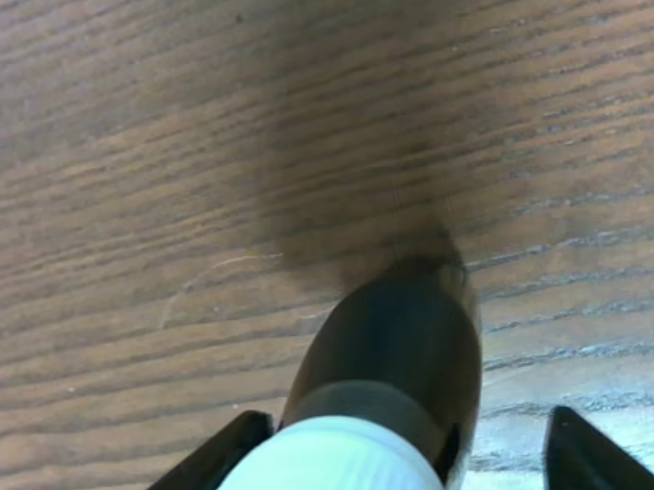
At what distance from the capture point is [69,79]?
178 millimetres

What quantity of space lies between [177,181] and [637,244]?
0.455 feet

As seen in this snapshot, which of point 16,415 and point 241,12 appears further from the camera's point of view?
point 16,415

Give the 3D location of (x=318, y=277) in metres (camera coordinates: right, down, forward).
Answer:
(-0.002, 0.010, 0.161)

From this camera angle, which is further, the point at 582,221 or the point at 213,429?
the point at 213,429

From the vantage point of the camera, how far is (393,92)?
0.15 metres

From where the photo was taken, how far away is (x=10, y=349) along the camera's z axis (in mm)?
195

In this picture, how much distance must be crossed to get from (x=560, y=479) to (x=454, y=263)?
0.250ft

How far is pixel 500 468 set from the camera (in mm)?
152

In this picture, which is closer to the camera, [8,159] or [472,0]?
[472,0]

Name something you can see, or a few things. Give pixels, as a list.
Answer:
- dark bottle (393, 346)
- white ribbed cap (331, 482)

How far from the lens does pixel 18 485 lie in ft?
0.66

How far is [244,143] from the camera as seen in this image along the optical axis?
0.16m

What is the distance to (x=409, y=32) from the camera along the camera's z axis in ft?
0.48

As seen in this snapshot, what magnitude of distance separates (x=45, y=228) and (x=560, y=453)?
172 millimetres

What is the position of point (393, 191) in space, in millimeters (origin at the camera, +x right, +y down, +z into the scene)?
(20, -16, 152)

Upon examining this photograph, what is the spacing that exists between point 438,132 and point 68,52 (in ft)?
0.40

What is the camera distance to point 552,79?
0.14 metres
